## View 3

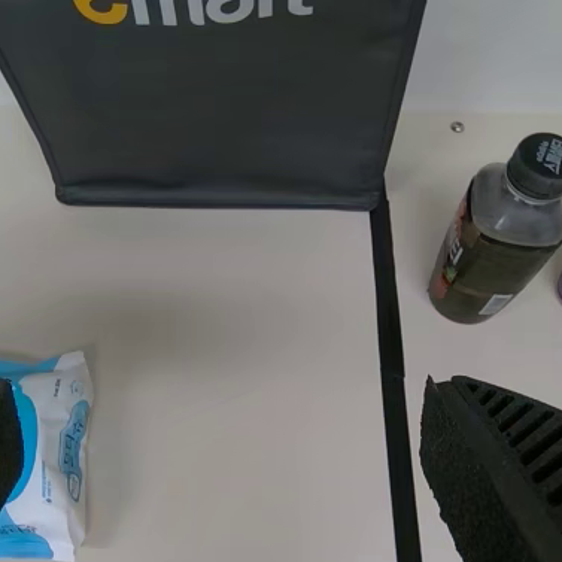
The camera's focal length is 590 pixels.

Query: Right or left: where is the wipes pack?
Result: left
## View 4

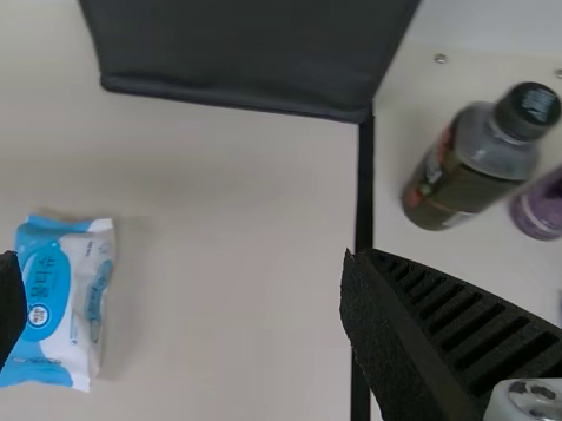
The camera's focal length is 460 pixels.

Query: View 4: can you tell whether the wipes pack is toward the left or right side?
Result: left
